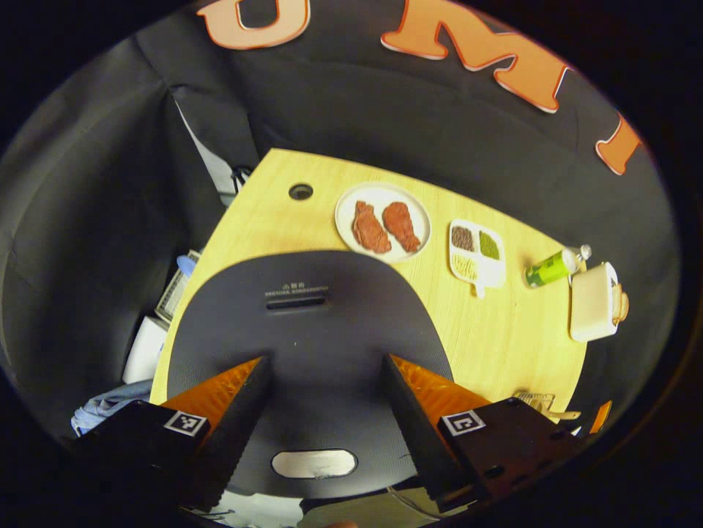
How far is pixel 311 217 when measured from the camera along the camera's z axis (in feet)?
1.66

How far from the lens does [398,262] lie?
461mm

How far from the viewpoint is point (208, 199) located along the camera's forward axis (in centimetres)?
98.5

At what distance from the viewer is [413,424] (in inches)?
3.40

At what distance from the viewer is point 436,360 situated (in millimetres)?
168

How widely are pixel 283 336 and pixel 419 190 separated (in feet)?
1.76

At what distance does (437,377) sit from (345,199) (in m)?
0.47

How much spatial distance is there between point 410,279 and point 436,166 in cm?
31.9

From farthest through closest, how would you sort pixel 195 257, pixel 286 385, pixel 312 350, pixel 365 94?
pixel 195 257 → pixel 365 94 → pixel 312 350 → pixel 286 385

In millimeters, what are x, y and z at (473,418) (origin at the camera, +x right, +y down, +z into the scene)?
(56, 73, 69)

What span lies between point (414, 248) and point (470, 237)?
0.17 meters

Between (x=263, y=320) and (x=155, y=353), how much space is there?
97.8 cm

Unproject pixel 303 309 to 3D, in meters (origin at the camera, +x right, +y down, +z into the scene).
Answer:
(-0.040, 0.044, 0.192)

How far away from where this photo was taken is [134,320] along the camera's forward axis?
631 mm

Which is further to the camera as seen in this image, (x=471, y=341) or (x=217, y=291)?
(x=471, y=341)

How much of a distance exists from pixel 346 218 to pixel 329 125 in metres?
0.29

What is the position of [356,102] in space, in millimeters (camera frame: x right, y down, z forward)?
(27, -405, 403)

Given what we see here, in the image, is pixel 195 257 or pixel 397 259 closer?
pixel 397 259

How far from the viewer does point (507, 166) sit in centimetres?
39.5

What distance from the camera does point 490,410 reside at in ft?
0.23

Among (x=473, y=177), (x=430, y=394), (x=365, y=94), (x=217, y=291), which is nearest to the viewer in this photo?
(x=430, y=394)

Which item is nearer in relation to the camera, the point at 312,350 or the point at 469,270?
the point at 312,350

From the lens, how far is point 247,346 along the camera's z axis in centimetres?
16.6
